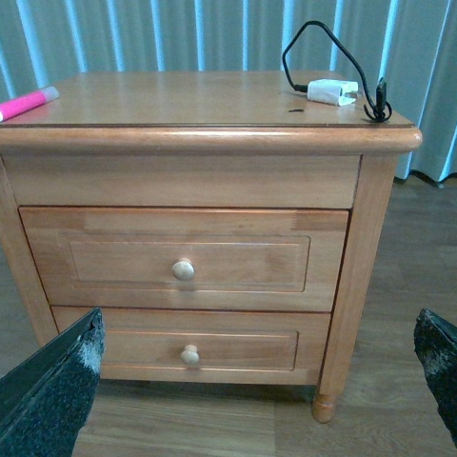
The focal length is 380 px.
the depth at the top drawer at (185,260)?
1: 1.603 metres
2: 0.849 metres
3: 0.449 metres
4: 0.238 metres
3

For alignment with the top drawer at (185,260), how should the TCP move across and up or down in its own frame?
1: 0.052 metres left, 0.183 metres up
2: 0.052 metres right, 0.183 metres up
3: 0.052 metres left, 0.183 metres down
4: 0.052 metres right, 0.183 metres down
3

